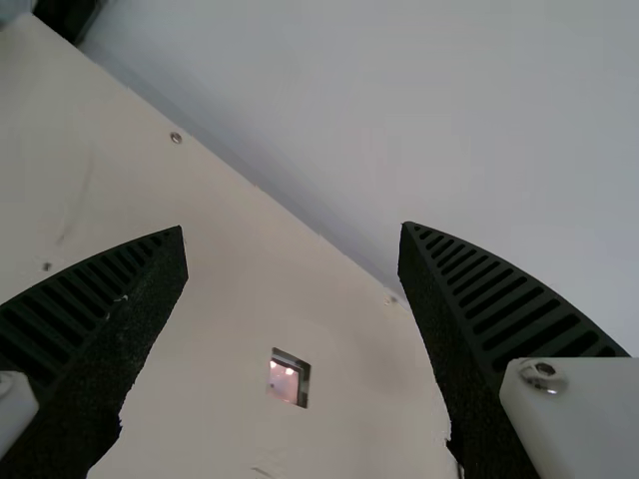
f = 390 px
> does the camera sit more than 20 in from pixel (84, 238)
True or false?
False.
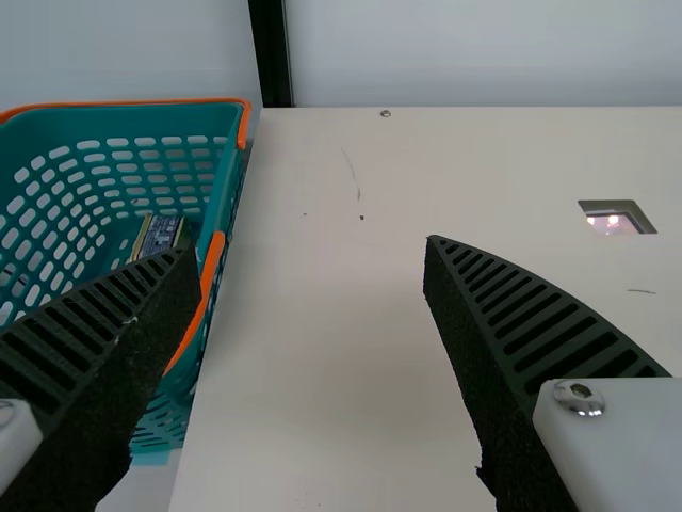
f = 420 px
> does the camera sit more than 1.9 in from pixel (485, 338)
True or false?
True.
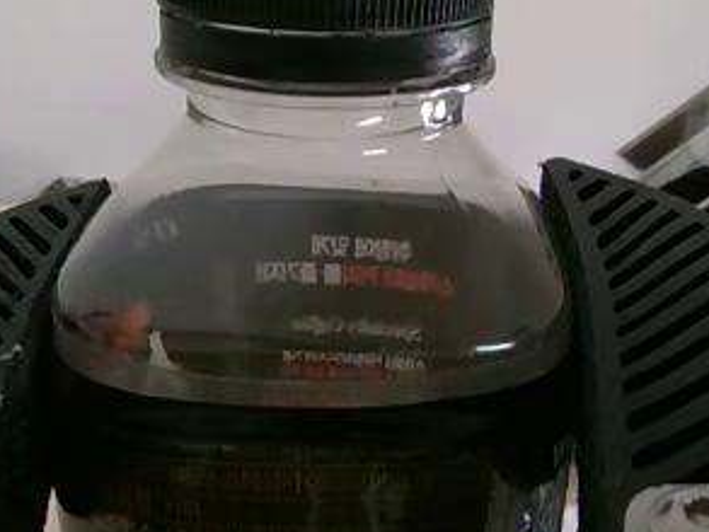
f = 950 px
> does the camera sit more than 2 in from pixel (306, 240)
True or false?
True.
